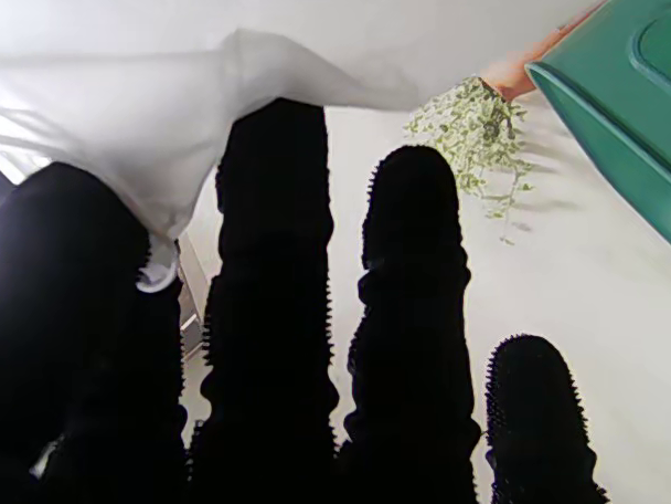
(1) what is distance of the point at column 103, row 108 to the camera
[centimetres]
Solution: It's about 9.2 centimetres away.
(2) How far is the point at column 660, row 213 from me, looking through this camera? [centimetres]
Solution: Looks like 47.4 centimetres.
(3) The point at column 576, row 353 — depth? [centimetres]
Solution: Somewhere near 61.6 centimetres.
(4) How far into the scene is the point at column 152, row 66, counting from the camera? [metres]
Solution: The camera is 0.092 metres from the point at column 152, row 66.
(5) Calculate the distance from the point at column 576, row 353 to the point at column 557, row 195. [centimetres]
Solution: Just about 15.7 centimetres.
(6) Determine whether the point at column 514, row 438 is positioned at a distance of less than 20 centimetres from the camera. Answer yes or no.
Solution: Yes.
